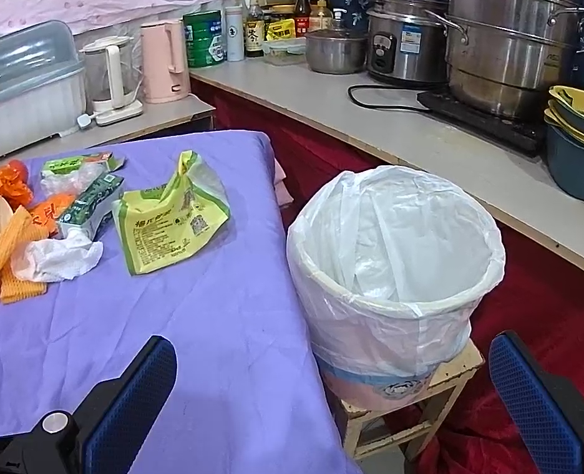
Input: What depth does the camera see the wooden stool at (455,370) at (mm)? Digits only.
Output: 580
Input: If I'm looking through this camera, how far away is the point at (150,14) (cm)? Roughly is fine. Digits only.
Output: 105
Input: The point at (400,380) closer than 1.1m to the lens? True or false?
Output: true
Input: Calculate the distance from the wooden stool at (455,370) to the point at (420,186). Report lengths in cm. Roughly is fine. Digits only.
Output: 32
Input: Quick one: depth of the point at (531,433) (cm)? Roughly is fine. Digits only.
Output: 7
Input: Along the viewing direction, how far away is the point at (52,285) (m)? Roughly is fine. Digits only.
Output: 0.41
